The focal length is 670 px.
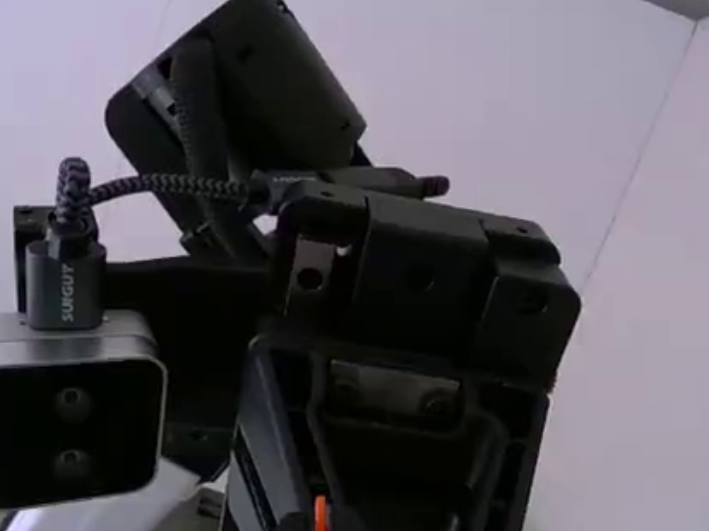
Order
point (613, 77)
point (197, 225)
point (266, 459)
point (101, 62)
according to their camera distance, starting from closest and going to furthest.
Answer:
point (266, 459), point (197, 225), point (101, 62), point (613, 77)

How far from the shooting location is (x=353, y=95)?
2.690ft

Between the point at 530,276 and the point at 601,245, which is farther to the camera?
the point at 601,245

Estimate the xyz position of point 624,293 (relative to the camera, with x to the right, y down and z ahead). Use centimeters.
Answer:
(30.6, 3.3, 77.8)

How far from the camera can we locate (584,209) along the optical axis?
2.826 feet

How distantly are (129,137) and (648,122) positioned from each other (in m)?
0.778

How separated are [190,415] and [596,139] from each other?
2.551 ft

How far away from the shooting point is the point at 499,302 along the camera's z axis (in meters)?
0.144

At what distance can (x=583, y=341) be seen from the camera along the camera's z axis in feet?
2.718

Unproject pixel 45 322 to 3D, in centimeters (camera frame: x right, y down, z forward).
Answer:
(-6.8, 1.3, 14.4)

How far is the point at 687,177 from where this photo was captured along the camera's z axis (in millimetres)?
740

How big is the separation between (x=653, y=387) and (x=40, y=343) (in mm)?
641

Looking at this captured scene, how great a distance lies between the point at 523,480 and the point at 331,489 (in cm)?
3.9

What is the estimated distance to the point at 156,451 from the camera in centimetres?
16.1

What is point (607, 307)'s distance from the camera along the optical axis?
805mm

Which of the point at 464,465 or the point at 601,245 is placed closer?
the point at 464,465

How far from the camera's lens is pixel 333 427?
137mm
